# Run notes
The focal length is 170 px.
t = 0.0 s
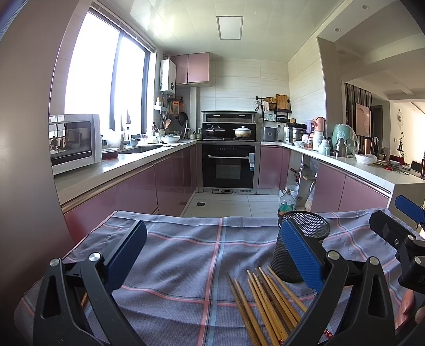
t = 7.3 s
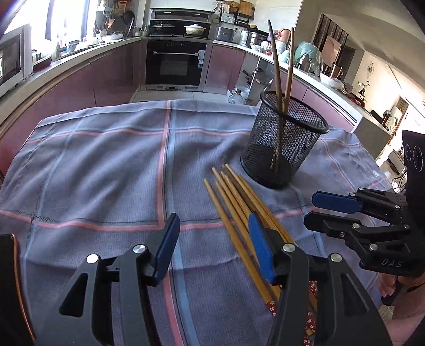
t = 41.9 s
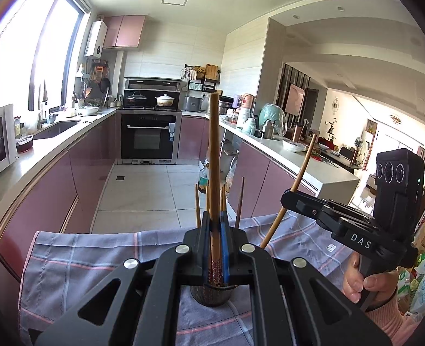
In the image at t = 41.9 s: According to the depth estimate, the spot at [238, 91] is 2000 mm from the camera.
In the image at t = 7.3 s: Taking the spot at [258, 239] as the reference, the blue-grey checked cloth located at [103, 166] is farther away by 76 mm.
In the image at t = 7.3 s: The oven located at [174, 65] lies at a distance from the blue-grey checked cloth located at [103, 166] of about 2191 mm.
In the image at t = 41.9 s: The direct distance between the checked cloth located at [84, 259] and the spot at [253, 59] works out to 2181 mm.
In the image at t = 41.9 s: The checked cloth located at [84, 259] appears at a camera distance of 251 mm.
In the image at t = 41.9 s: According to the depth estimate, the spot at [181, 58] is 2200 mm from the camera.
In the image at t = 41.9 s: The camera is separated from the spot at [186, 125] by 2238 mm.
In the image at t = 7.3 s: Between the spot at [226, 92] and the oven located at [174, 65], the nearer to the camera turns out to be the oven located at [174, 65].
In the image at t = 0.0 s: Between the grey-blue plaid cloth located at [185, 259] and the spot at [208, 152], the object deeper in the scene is the spot at [208, 152].
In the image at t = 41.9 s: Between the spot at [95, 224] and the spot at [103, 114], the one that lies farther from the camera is the spot at [103, 114].
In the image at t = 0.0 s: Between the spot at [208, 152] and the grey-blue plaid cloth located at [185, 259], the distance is 2157 mm.
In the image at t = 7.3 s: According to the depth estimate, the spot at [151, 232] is 136 mm from the camera.
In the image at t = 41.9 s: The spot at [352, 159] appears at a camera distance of 1835 mm.
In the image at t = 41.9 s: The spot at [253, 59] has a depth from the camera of 1608 mm.
